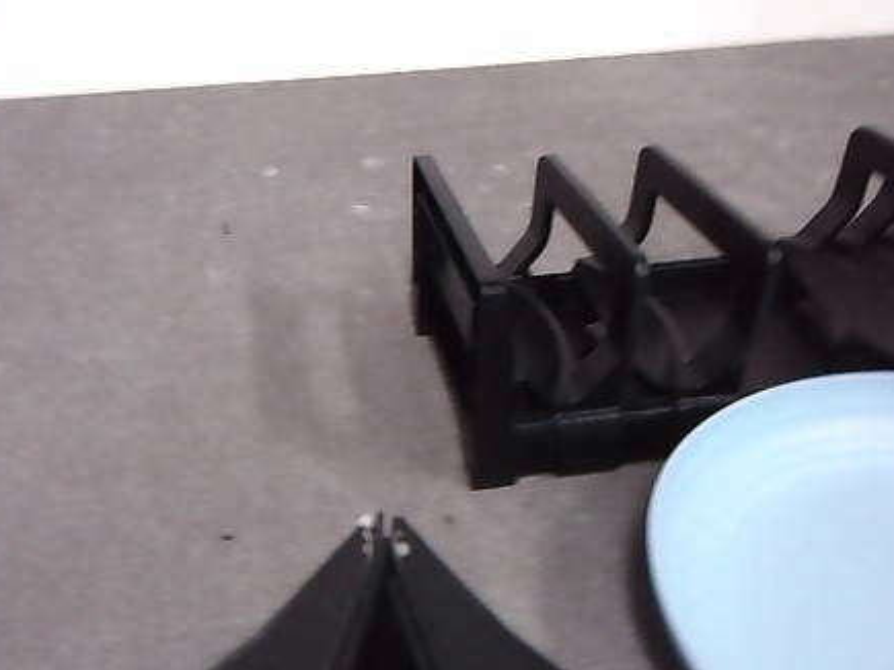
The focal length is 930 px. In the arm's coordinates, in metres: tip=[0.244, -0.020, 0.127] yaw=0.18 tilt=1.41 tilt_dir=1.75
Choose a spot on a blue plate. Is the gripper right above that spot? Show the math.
Blue plate: at (851, 568)
Spot straight below the gripper: below the picture
Offset right in the picture ≈ 0.143 m
Offset up in the picture ≈ 0.124 m
Picture right, in the arm's axes = (cos(yaw), sin(yaw)) = (cos(0.18), sin(0.18)) = (0.984, 0.179)
Picture up, in the arm's axes = (-sin(yaw), cos(yaw)) = (-0.179, 0.984)
Move = offset right × picture right + offset up × picture up = 0.143 × (0.984, 0.179) + 0.124 × (-0.179, 0.984) = (0.119, 0.148) m
Goal = tip + move = (0.244, -0.020) + (0.119, 0.148) = (0.363, 0.128) m
Length of the move = √(0.119² + 0.148²) = 0.190 m
Lined up (within 0.02 m)? 0.190 ≥ 0.02, so no
